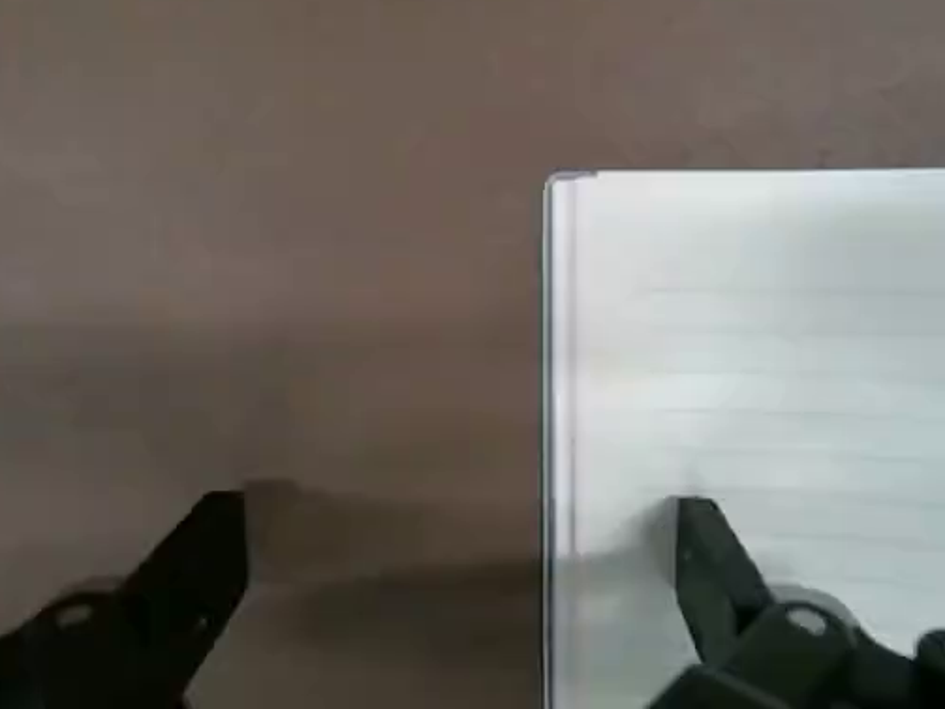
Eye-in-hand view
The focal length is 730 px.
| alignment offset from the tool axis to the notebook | Right 7.7 centimetres; up 3.4 centimetres |
